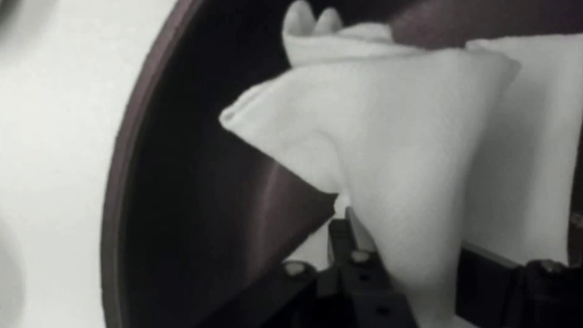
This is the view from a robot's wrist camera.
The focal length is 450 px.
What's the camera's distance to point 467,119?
0.125 m
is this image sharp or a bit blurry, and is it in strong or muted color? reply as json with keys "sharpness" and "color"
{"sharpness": "a bit blurry", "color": "muted"}
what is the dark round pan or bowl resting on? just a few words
a white surface
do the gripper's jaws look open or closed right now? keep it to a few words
closed, or nearly so
